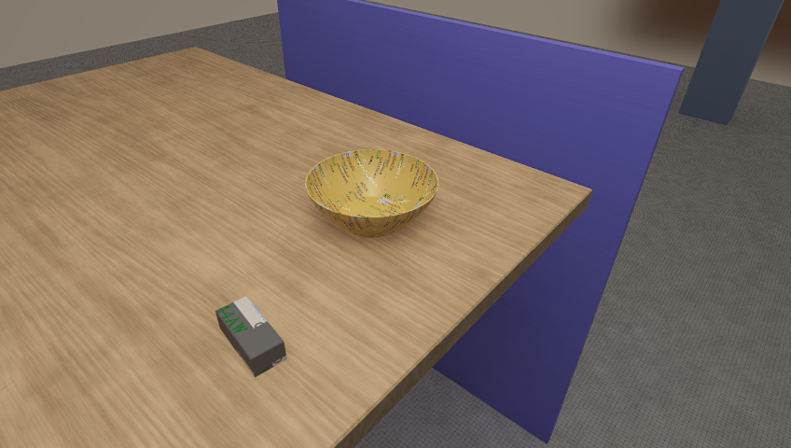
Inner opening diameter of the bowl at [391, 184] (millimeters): 148 mm
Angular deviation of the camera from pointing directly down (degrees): 54 degrees
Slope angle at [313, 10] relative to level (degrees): 90 degrees
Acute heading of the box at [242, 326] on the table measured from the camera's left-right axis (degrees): 50 degrees
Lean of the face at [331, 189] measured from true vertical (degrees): 39 degrees
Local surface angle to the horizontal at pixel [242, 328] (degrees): 0 degrees
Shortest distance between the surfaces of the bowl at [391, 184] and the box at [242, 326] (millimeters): 120 mm
